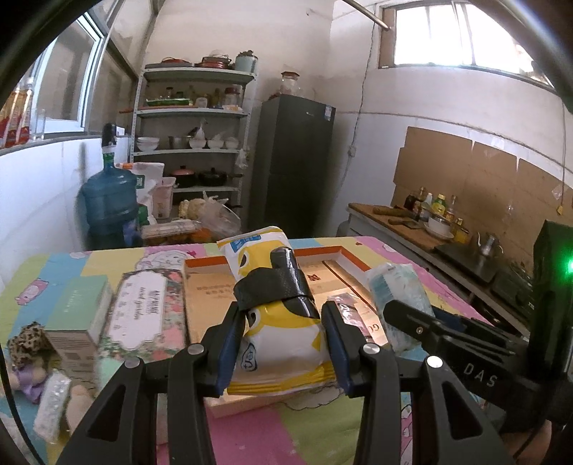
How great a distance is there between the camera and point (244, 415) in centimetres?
15.2

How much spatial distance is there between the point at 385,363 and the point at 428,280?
45.6cm

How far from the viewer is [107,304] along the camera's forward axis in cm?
16.6

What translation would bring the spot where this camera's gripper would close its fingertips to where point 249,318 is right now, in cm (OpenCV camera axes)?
(-1.7, -0.1, -2.8)

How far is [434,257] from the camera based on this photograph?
0.76m

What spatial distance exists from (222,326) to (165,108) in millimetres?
1881

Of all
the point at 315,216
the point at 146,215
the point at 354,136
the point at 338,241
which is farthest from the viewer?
the point at 315,216

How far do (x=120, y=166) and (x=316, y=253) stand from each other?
110.3 cm

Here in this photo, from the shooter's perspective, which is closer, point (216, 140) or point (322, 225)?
point (216, 140)

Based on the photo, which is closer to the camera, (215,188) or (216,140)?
(216,140)

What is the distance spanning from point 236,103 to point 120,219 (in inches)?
64.97

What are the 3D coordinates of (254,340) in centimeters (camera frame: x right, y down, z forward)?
(-1.3, 4.1, 9.3)

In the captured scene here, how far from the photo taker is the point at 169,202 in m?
1.22

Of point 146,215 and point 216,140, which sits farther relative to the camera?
point 216,140

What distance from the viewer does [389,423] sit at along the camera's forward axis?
4.0cm

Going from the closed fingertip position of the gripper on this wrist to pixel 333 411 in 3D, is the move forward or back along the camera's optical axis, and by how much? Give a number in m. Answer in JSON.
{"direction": "forward", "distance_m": 0.034}

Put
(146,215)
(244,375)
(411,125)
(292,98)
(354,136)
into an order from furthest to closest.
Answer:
(354,136) > (292,98) > (411,125) > (146,215) > (244,375)

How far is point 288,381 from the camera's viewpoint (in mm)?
88

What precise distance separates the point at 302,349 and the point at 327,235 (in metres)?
2.21

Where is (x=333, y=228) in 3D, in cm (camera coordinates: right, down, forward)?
(49.0, -21.9, 216.2)

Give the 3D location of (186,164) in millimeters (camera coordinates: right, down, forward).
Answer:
(-907, -801, 1787)

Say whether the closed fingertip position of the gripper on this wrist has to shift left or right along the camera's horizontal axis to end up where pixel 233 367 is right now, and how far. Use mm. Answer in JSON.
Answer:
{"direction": "left", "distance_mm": 21}

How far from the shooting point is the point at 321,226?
2316 mm

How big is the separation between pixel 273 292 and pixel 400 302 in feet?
0.32

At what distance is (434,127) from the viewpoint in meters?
1.08

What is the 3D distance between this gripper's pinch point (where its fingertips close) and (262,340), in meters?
0.04

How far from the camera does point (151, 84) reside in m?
1.30
